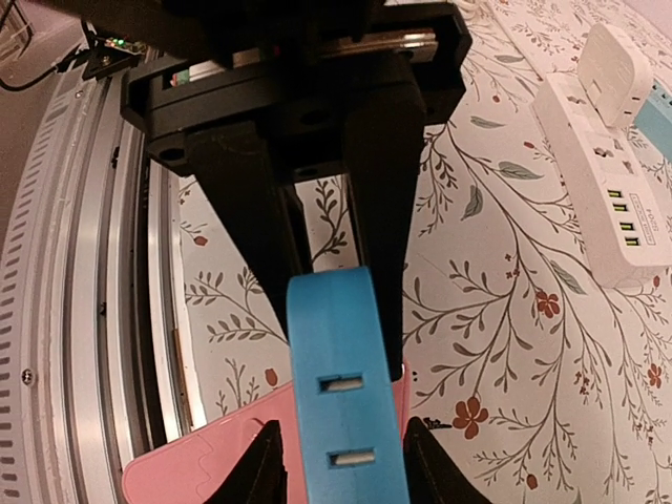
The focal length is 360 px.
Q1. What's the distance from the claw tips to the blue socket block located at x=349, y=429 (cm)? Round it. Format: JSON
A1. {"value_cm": 5}

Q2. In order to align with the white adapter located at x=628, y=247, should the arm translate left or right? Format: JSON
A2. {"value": "right"}

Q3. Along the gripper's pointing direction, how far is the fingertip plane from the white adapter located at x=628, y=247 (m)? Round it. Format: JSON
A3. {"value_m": 0.07}

